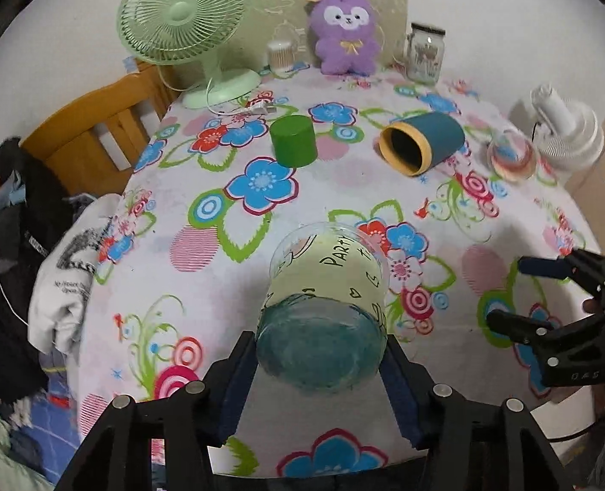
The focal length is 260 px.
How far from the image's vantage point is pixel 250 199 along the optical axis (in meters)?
0.281

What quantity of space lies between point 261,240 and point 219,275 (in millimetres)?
51

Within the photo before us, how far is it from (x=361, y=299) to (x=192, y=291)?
179 millimetres

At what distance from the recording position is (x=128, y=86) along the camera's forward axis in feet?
1.486

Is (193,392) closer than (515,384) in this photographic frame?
Yes

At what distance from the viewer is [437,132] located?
252mm

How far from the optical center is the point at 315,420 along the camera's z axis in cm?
15.8

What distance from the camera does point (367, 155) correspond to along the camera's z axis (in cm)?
30.8

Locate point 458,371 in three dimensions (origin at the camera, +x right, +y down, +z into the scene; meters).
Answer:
(0.125, 0.099, 0.165)

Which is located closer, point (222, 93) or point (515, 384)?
point (515, 384)

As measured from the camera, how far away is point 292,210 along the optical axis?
26.7 cm

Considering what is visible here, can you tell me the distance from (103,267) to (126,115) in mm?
515

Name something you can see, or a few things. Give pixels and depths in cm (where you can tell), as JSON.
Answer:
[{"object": "green cup", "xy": [293, 140], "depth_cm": 27.3}, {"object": "glass jar", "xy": [425, 50]}, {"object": "green fan", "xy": [182, 27]}, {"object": "purple plush", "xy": [347, 31]}, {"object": "white fan", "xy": [564, 127]}]

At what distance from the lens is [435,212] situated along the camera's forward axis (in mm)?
252

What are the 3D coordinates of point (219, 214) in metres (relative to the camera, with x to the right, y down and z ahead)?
(-0.089, -0.034, 0.274)

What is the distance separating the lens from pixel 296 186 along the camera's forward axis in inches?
11.24

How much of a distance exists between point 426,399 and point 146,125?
2.677 ft

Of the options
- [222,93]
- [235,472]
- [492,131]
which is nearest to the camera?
[235,472]
